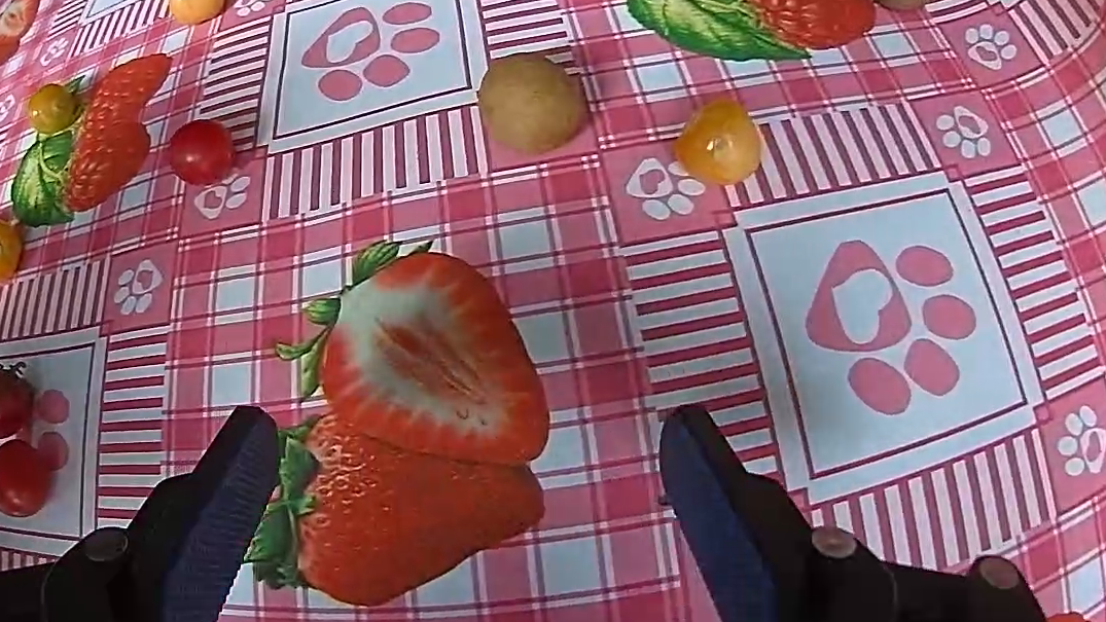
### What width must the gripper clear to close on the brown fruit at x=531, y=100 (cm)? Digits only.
2.6

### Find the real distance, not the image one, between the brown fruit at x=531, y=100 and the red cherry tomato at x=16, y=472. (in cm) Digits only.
17.9

